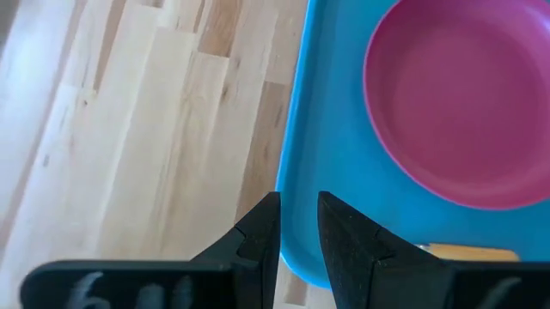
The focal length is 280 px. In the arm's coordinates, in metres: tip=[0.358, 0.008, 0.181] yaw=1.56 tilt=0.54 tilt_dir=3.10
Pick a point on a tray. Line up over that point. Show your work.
Tray: at (335, 159)
Going straight down, the gripper lands at: (283, 208)
Gap right in the picture ≈ 0.056 m
Gap up in the picture ≈ 0.054 m
Picture right, in the arm's axes = (cos(yaw), sin(yaw)) = (cos(1.56), sin(1.56)) = (0.011, 1.000)
Picture up, in the arm's axes = (-sin(yaw), cos(yaw)) = (-1.000, 0.011)
Move = gap right × picture right + gap up × picture up = 0.056 × (0.011, 1.000) + 0.054 × (-1.000, 0.011) = (-0.053, 0.057) m
New position = tip + move = (0.358, 0.008) + (-0.053, 0.057) = (0.305, 0.065) m
Distance to move = √((-0.053)² + 0.057²) = 0.078 m
Already lined up (within 0.02 m)? 0.078 ≥ 0.02, so no
